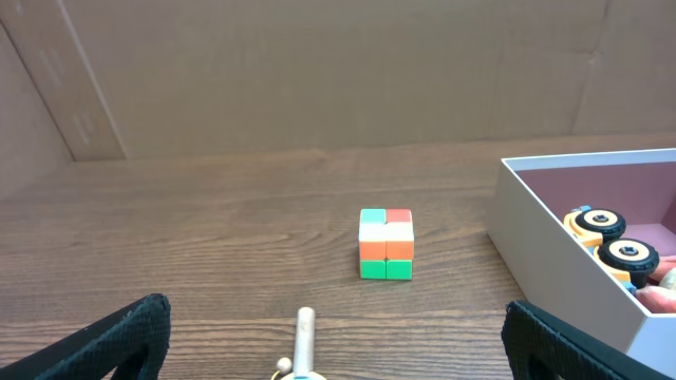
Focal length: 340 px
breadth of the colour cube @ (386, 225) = 4.8 cm
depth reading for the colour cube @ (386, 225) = 32.0 cm
